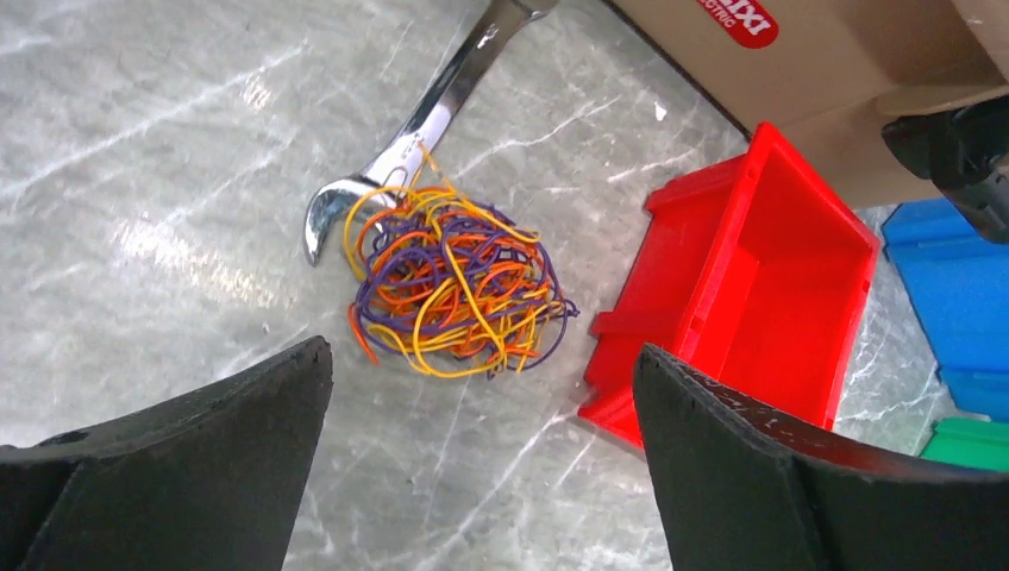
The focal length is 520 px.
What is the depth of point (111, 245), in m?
0.205
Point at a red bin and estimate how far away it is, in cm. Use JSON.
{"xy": [744, 294], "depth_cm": 36.3}
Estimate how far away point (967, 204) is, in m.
0.243
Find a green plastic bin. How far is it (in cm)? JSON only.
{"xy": [969, 443], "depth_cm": 44.2}
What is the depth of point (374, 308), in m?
0.244
